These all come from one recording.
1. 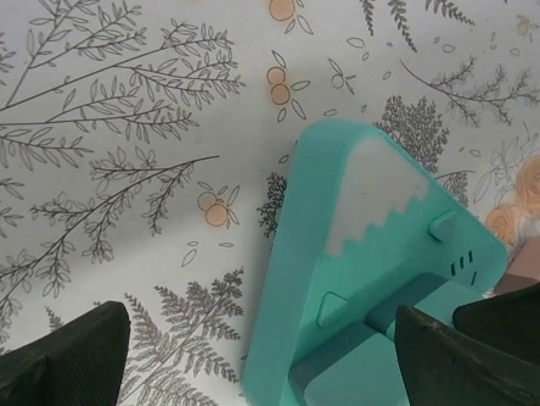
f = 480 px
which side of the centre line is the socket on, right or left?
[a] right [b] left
a
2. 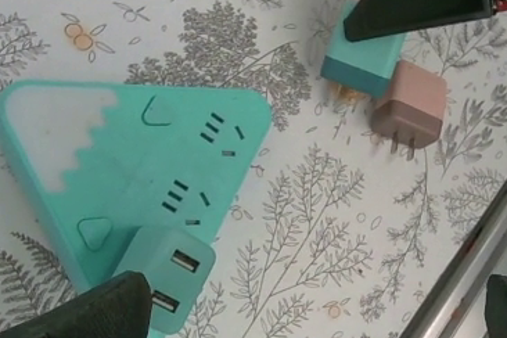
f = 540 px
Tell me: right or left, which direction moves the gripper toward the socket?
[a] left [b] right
a
